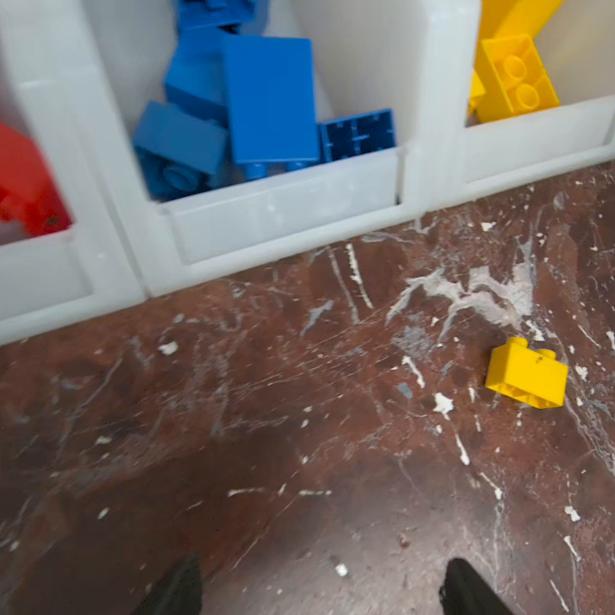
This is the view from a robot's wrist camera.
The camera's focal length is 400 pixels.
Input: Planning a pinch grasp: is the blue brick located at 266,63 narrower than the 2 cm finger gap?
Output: No
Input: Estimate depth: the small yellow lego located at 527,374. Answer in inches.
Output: Depth: 7.3 in.
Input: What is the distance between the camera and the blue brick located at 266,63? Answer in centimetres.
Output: The camera is 14.3 cm from the blue brick located at 266,63.
